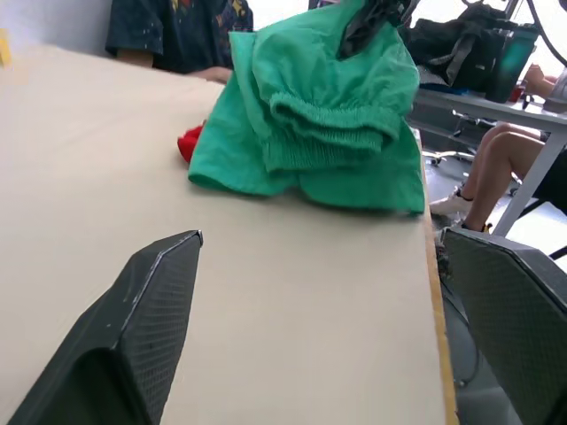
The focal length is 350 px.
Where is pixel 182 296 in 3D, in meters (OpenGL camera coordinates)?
(-0.024, -0.020, -0.084)

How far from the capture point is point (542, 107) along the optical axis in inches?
42.54

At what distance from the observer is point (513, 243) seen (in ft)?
0.262

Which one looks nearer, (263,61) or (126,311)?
(126,311)

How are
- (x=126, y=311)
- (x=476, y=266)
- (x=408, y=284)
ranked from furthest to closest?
(x=408, y=284) → (x=476, y=266) → (x=126, y=311)

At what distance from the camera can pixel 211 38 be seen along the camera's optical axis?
964 millimetres

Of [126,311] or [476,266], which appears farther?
[476,266]

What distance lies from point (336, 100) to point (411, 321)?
0.685 feet

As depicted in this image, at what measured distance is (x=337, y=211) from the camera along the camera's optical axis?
1.018 feet

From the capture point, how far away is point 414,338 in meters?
0.218

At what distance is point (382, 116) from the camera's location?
0.311m

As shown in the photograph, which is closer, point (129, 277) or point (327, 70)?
point (129, 277)

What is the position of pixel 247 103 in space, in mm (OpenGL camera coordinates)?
(-35, 105, -336)

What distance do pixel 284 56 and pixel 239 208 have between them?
0.158 meters

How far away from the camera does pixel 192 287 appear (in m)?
0.094

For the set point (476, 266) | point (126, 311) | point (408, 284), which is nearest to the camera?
point (126, 311)

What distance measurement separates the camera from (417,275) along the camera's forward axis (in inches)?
10.74

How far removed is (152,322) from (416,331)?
20.0cm

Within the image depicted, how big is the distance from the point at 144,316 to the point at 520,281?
2.88 inches

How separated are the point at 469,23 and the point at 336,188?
0.969m

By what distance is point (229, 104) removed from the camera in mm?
358

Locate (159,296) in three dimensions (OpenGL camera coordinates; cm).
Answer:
(-2.5, -1.7, -7.0)

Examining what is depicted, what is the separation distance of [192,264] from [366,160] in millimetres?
261
